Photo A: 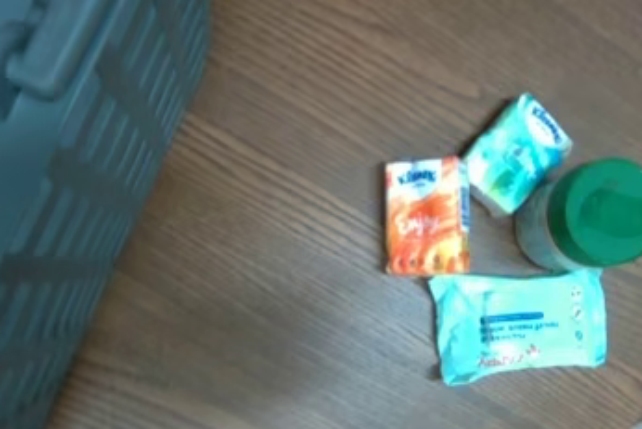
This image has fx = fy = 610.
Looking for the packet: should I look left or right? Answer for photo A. right
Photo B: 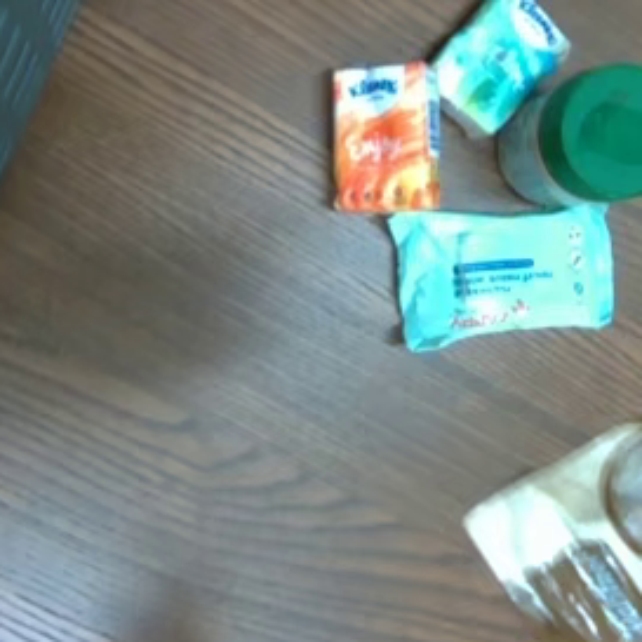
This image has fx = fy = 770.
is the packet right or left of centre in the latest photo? right
